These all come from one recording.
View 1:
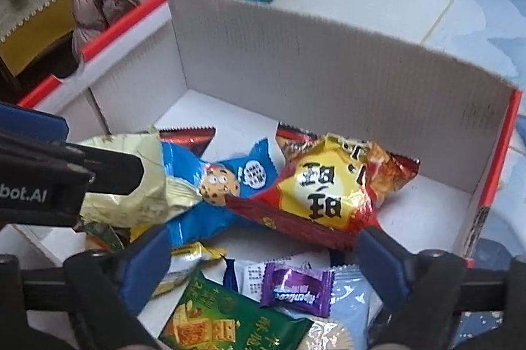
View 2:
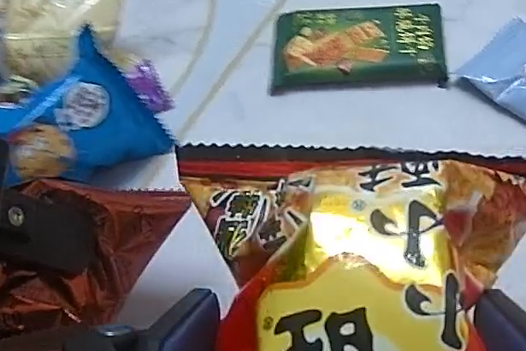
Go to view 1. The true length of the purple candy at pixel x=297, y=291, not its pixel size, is 3.8 cm.
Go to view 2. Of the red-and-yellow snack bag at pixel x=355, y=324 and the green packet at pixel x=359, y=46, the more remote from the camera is the green packet.
